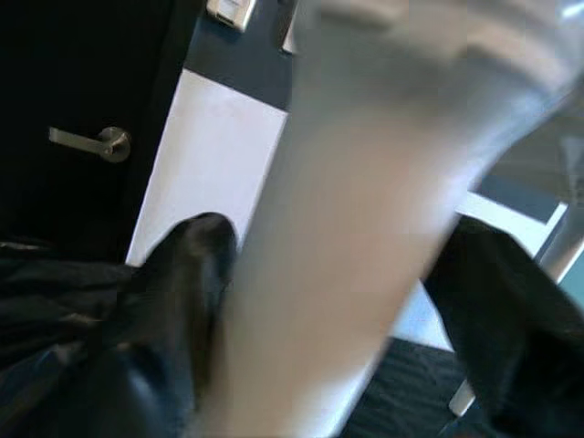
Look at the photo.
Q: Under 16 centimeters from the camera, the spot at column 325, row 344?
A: yes
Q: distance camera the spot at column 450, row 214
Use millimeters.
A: 67 millimeters
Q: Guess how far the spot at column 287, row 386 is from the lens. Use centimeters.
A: 7 centimeters
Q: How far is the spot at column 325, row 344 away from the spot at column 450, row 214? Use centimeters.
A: 3 centimeters
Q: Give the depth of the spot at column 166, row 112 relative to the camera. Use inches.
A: 25 inches
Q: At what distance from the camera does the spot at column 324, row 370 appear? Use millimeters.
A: 72 millimeters
